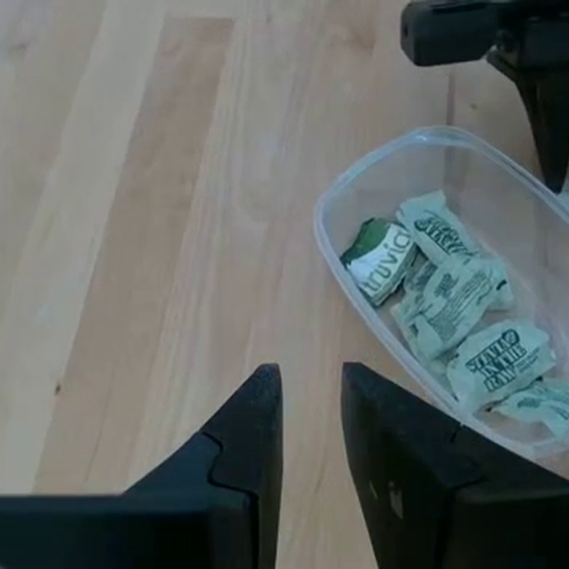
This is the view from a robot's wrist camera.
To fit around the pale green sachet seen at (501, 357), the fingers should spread 1.2 inches.
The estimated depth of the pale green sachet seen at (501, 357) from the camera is 9.4 inches.
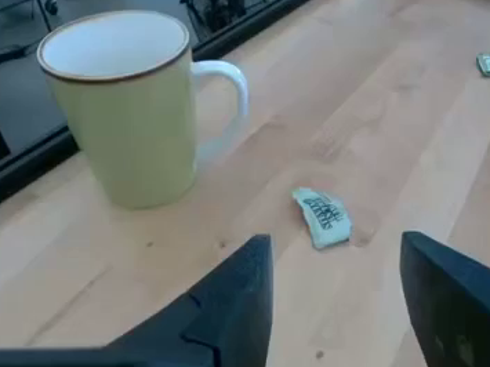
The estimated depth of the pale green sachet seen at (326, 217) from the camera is 12.7 inches.
